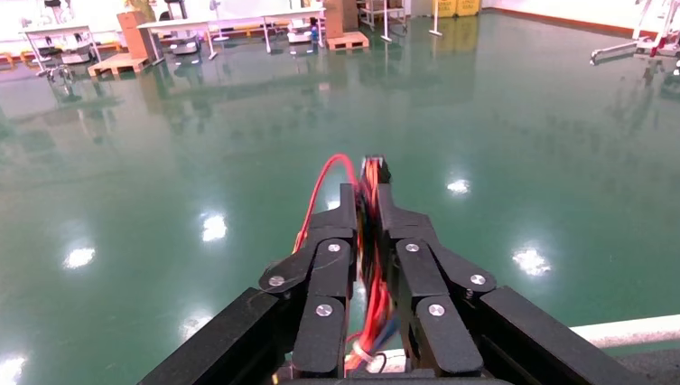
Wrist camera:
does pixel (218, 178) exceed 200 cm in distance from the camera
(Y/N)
Y
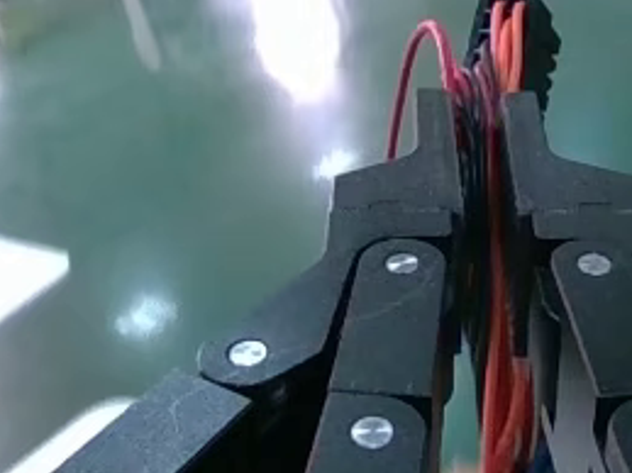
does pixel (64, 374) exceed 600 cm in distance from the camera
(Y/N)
N
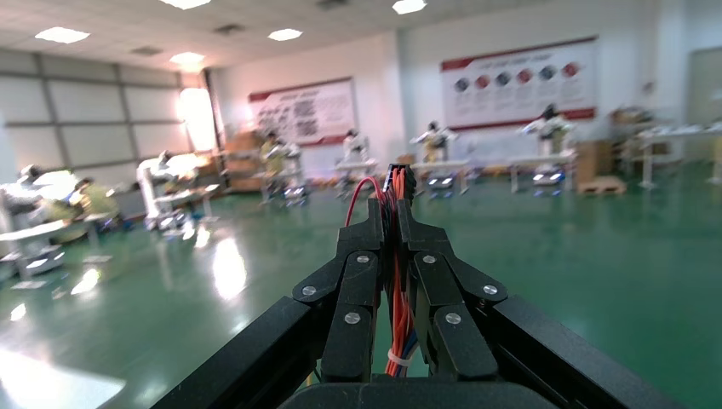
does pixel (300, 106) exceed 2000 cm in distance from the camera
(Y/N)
N
